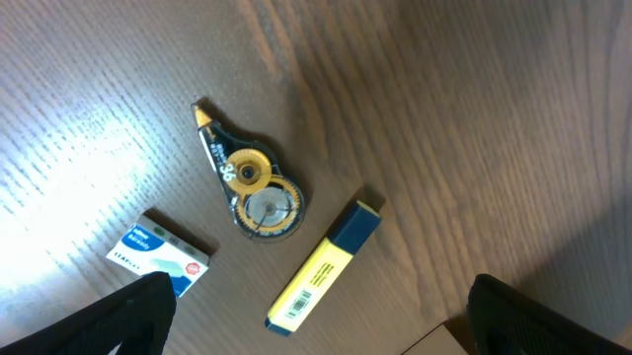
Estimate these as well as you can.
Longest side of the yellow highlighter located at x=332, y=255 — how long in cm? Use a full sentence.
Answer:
At its longest, the yellow highlighter located at x=332, y=255 measures roughly 11.5 centimetres.
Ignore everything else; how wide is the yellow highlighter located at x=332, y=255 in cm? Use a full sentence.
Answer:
The physical width of the yellow highlighter located at x=332, y=255 comes out to 2.4 centimetres.
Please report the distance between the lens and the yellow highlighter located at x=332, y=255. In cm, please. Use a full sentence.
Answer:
From the viewpoint of this photo, the yellow highlighter located at x=332, y=255 is 22.2 centimetres away.
